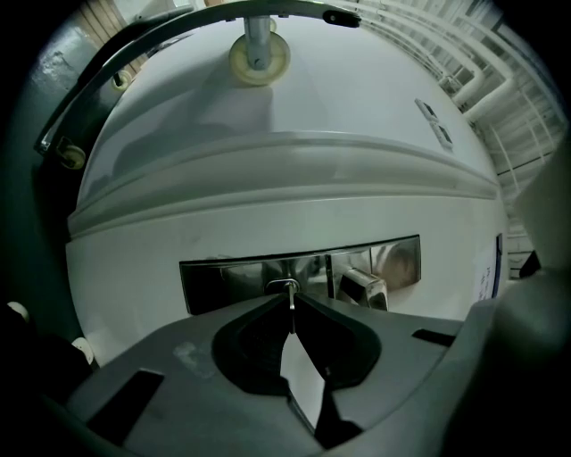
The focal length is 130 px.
Find the distance between point (198,165) and the camera.
A) 165 millimeters
B) 291 millimeters
Answer: A) 165 millimeters
Which object, the white door @ (268,195) or the shiny metal lock plate @ (232,279), has more distance to the camera?
A) the white door
B) the shiny metal lock plate
Answer: A) the white door
Give me the range from the camera to point (205,230).
A) 144 millimeters
B) 215 millimeters
Answer: A) 144 millimeters
